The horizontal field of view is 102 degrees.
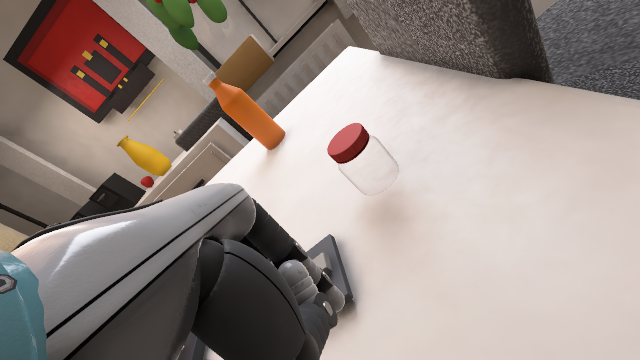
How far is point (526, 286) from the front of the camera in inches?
7.80

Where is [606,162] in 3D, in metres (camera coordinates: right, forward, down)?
(0.235, 0.213, -0.014)

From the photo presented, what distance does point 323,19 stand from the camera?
2332 mm

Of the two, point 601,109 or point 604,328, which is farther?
point 601,109

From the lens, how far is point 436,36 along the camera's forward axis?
41.4 centimetres

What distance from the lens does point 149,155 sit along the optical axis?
1.87 metres

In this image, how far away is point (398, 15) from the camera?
473mm

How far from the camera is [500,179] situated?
26.5 cm

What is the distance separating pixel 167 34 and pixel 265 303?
2581 mm

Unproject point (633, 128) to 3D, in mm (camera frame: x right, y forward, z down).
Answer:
(260, 215, -43)

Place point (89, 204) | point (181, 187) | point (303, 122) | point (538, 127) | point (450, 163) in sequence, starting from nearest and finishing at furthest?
point (538, 127), point (450, 163), point (303, 122), point (181, 187), point (89, 204)

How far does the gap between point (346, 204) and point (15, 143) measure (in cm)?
351.0

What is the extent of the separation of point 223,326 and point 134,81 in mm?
2820

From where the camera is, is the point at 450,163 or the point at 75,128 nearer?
the point at 450,163

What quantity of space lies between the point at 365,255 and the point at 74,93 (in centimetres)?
298.4

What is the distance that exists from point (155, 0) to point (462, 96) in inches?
69.87

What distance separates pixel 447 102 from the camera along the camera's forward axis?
1.312 feet

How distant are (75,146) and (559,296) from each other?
345.6 cm

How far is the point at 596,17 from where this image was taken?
604 mm

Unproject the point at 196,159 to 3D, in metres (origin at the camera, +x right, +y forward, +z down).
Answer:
(-0.810, 1.703, -0.134)

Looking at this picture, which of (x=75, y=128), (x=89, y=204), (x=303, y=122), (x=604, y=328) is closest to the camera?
(x=604, y=328)

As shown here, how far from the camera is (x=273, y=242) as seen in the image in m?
0.14
